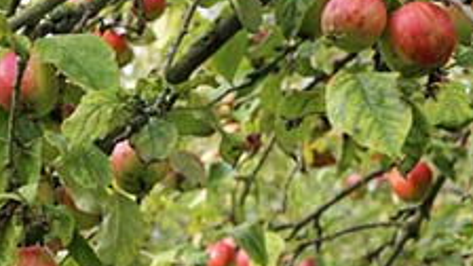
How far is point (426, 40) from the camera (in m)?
1.320
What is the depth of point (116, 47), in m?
2.162
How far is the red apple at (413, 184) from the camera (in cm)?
302.1
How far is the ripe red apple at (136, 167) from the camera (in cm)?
164.6
